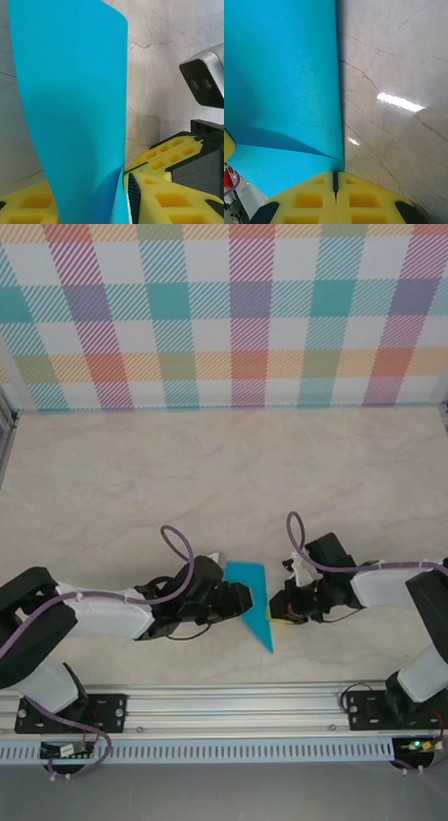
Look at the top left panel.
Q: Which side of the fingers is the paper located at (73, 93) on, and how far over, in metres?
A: Maybe 0.014 m to the left.
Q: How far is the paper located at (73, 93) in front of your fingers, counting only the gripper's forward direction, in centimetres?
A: 1.0 cm or so.
